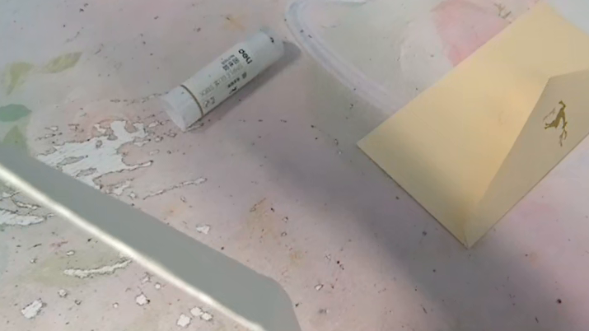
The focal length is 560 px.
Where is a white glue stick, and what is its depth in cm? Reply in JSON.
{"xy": [224, 78], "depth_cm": 40.5}
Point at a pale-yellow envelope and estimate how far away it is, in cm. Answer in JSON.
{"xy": [492, 132], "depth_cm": 42.1}
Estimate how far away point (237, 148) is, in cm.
40.2
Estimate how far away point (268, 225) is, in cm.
37.4
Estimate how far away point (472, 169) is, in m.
0.403
